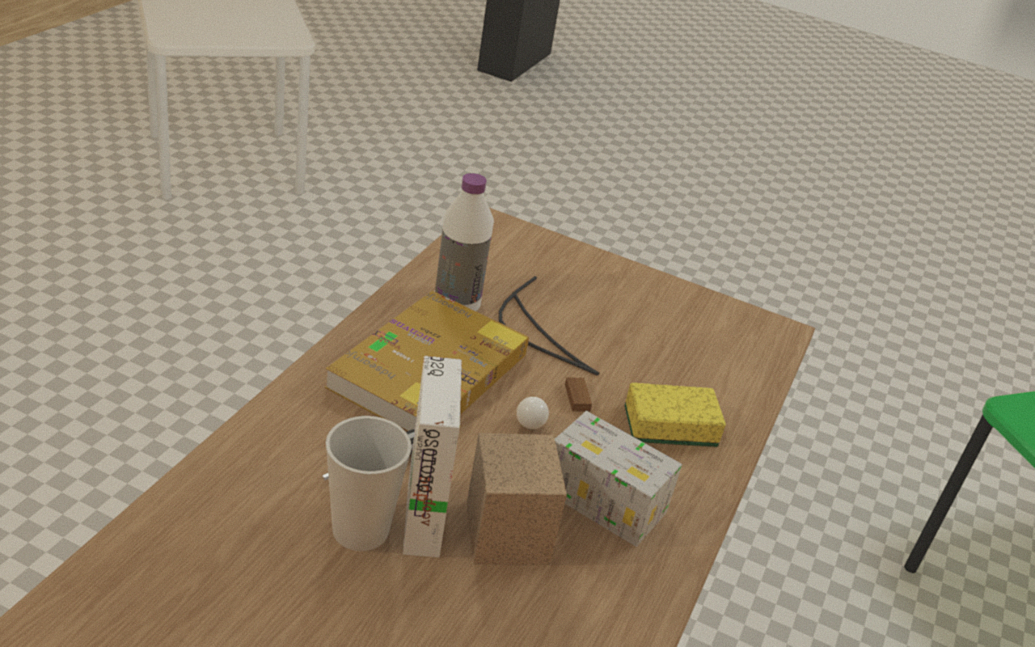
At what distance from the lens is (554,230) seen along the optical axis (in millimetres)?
3284

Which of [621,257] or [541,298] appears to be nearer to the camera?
[541,298]

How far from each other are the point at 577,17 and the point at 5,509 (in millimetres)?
3448

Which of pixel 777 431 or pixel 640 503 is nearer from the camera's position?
pixel 640 503

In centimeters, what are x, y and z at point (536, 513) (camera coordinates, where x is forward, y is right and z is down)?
(103.0, 1.8, 17.9)

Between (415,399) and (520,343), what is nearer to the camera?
(415,399)

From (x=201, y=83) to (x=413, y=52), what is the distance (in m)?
0.867

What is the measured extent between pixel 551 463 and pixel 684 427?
243 mm

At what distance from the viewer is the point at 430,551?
1.057m

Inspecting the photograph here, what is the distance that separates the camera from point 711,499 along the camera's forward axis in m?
1.189

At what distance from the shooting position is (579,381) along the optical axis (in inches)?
51.32

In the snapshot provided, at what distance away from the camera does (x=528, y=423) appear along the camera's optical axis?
122.0cm

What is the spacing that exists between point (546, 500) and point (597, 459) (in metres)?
0.103

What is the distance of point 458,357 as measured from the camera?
1.279 meters

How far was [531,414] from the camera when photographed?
121.5cm

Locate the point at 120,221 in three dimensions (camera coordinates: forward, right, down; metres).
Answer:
(2.975, -1.081, -0.279)

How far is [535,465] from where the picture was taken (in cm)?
104.6
